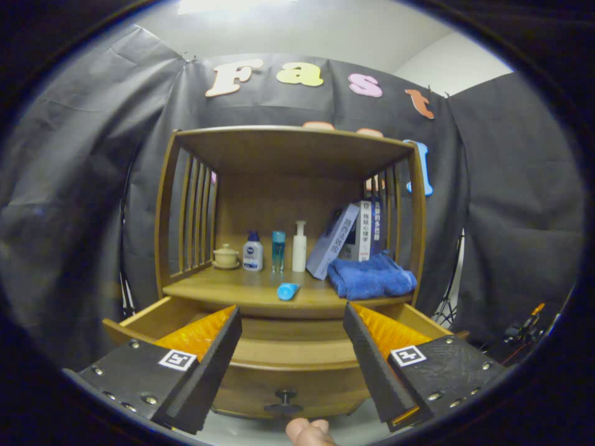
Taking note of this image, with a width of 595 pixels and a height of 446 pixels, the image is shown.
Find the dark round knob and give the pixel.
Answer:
(284, 396)

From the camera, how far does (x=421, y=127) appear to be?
0.812 meters

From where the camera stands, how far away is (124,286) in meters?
0.543

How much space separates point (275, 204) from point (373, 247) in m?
0.373

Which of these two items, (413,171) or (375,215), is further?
(375,215)

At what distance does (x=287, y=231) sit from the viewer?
0.712 m

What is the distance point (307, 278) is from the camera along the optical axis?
1.782ft

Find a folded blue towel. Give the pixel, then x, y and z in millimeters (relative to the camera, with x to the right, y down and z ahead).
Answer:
(369,277), at (143, 123, 370)

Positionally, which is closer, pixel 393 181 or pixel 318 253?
pixel 393 181

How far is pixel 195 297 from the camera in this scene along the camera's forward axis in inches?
13.29

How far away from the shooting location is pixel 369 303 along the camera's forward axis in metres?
0.354

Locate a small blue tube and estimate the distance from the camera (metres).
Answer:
(288,291), 0.358 metres

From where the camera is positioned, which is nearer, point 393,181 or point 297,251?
point 393,181

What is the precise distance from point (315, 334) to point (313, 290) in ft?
0.423

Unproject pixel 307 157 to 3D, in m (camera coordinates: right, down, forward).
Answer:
(0.027, -0.208, 0.531)

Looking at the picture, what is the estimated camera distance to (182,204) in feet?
1.458

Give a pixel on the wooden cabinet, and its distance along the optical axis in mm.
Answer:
(289, 216), 716 mm

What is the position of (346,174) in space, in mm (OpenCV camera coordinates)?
(170, -193, 679)

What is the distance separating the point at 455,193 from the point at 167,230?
1.194m

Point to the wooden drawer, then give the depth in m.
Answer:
[289, 347], 0.347 m

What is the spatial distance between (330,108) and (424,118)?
22.59 inches

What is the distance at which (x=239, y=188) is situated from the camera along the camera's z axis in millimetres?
709

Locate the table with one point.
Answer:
[239,291]
